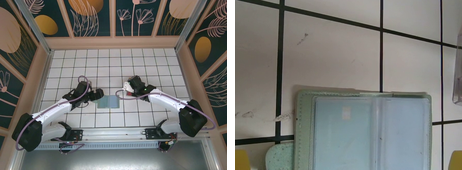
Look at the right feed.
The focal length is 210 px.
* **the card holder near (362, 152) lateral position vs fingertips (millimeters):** right by 13
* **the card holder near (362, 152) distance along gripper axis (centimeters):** 7.1
